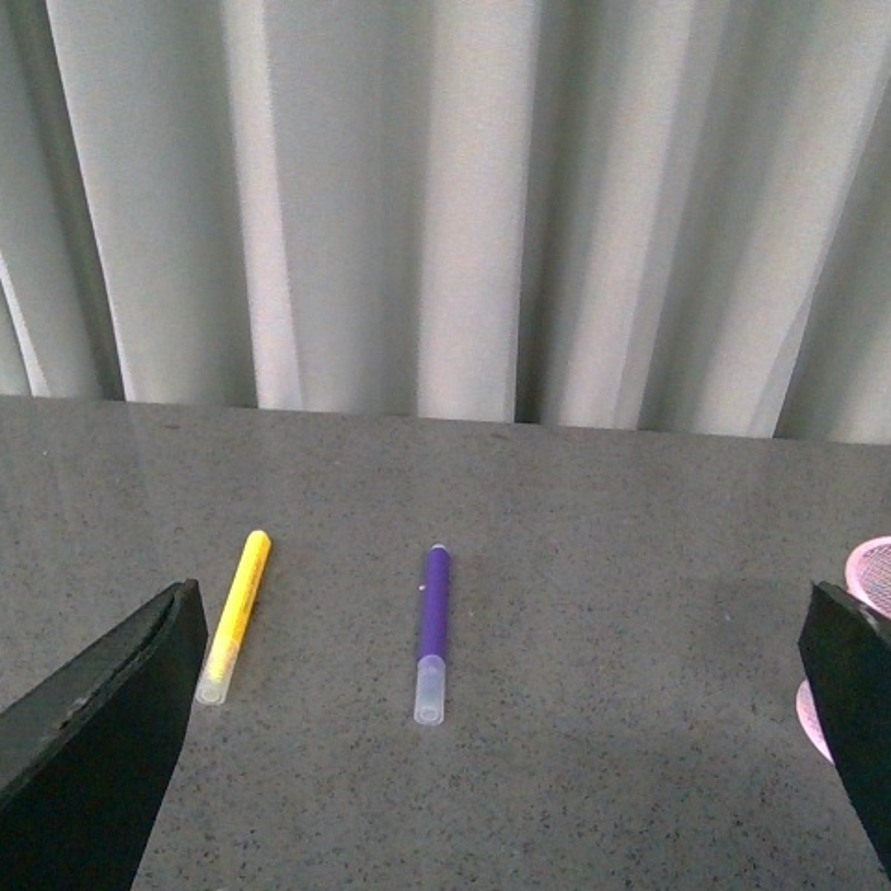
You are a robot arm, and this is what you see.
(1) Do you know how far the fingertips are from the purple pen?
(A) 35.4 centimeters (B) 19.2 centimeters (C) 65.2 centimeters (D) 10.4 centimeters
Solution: (A)
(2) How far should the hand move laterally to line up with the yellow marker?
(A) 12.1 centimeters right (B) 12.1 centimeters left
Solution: (B)
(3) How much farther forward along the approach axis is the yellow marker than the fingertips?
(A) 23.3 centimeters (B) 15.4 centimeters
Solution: (A)
